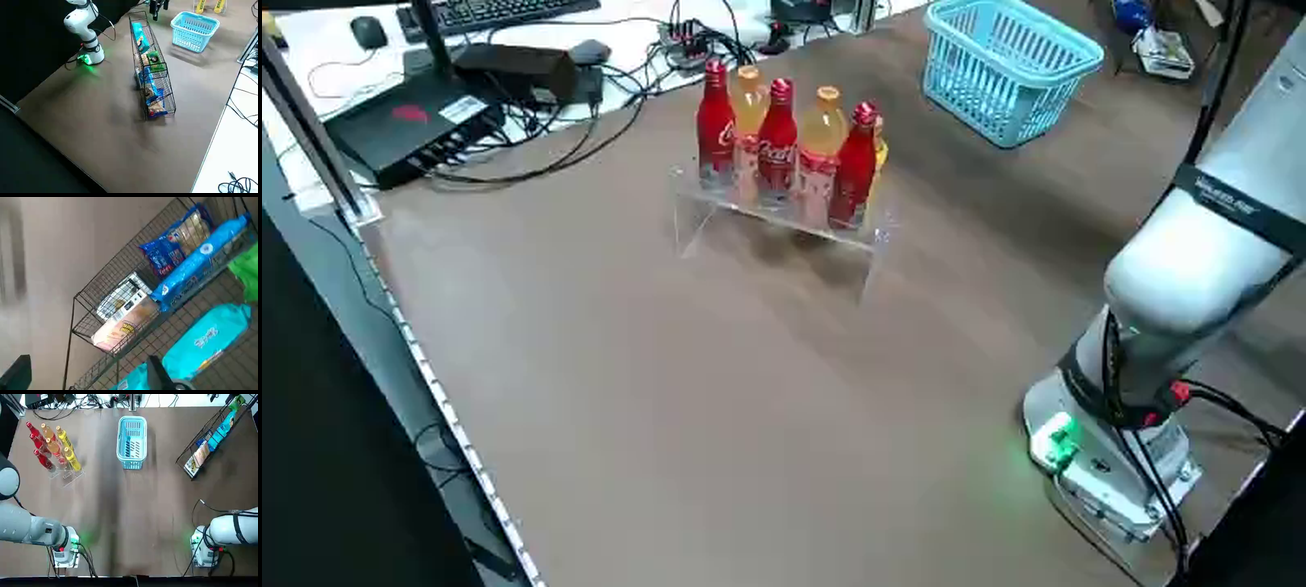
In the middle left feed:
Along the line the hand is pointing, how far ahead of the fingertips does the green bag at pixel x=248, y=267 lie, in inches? roughly 2.0 in
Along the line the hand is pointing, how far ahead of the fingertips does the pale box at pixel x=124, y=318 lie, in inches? roughly 9.8 in
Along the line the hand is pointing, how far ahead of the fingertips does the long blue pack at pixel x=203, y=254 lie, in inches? roughly 9.0 in
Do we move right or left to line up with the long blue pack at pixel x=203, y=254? right
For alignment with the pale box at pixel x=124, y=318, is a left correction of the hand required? no
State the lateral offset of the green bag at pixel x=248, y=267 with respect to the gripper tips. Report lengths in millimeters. right: 156 mm
